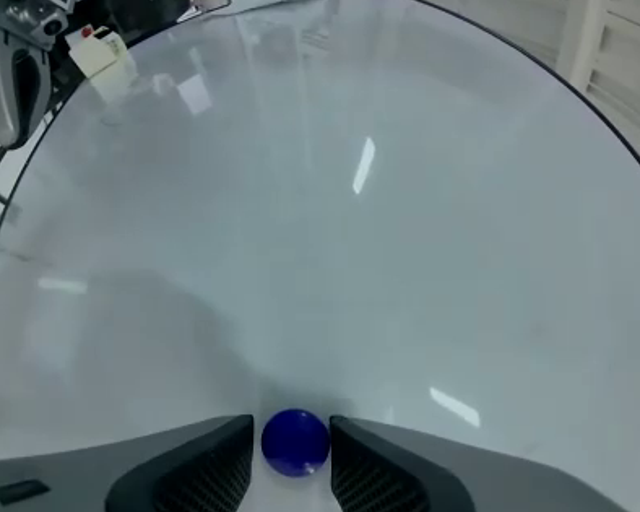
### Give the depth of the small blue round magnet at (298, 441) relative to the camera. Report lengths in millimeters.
About 85 millimeters

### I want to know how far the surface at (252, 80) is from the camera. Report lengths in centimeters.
About 27 centimeters

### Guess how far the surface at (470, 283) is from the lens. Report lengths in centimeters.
About 14 centimeters

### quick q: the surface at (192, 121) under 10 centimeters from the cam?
No

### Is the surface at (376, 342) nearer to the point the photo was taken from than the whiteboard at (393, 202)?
Yes

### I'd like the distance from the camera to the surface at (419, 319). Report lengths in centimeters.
About 13 centimeters

